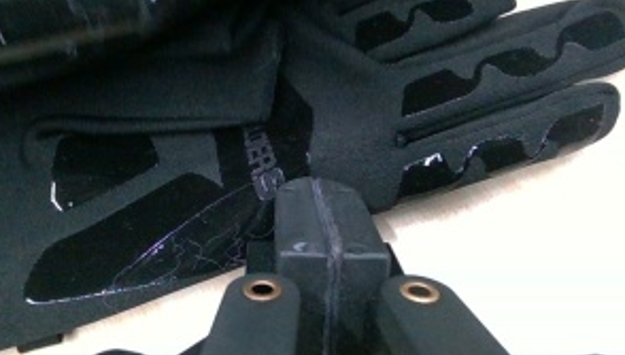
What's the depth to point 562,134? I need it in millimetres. Maybe 116 millimetres.
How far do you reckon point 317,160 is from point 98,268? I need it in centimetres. Best guess: 5.8 centimetres.
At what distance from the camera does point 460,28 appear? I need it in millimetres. 137 millimetres from the camera.
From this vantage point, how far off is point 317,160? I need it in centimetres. Close to 11.4 centimetres.
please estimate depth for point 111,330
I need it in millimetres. It's 100 millimetres away.
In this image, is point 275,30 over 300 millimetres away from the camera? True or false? False.
